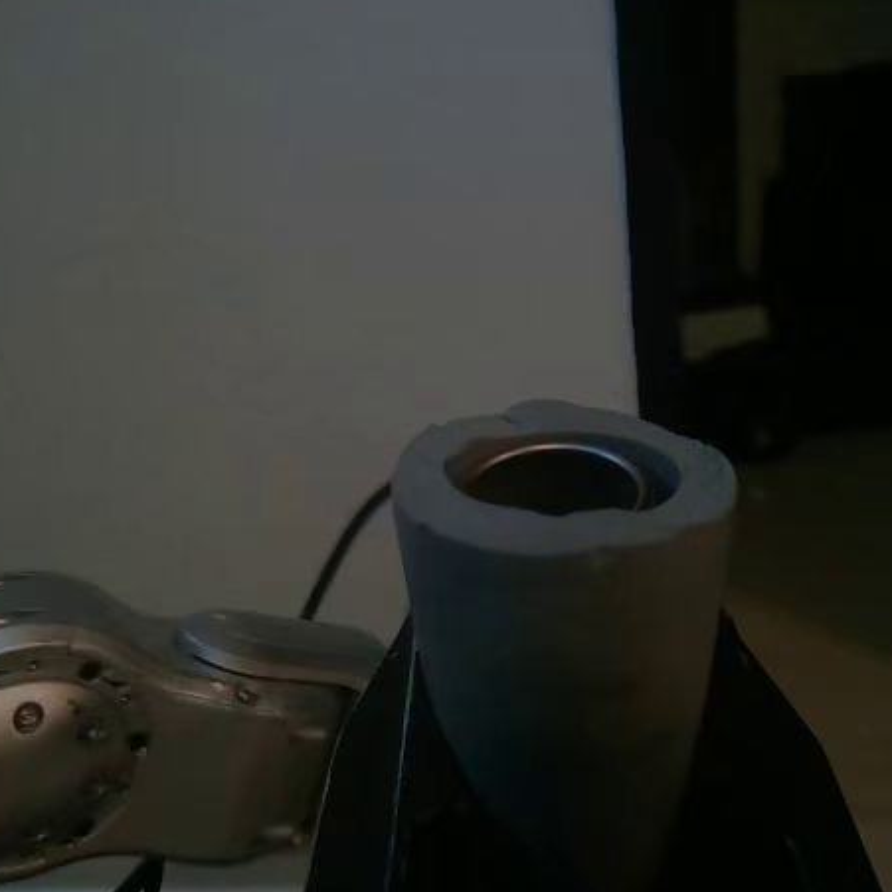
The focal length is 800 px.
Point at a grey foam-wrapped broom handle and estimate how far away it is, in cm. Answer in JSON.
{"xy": [564, 531], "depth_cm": 5.6}
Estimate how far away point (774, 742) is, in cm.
6.4
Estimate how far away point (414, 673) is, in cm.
7.4
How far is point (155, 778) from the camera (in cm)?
18.6
